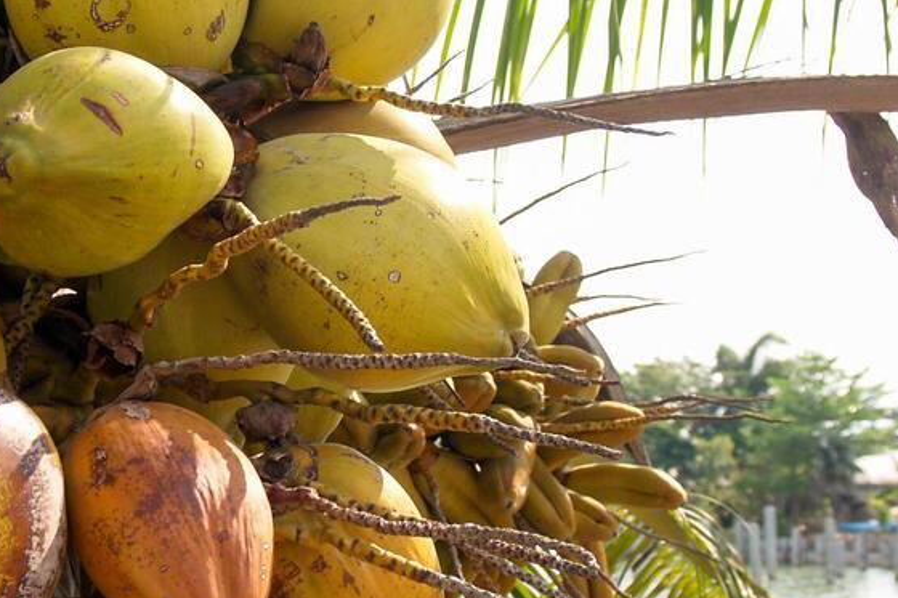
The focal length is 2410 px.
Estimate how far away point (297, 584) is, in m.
1.720
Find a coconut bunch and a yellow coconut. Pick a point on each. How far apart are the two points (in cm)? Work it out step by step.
Coconut bunch: pixel (132, 347), depth ≈ 167.8 cm
Yellow coconut: pixel (382, 255), depth ≈ 165.5 cm
Difference across the image ≈ 18.4 cm
Depth difference = 167.8 - 165.5 = 2.3 cm
Total distance = √(difference across the image² + depth difference²) = √(18.4² + 2.3²) = 18.5 cm
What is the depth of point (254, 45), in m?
1.846
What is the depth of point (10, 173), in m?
1.547
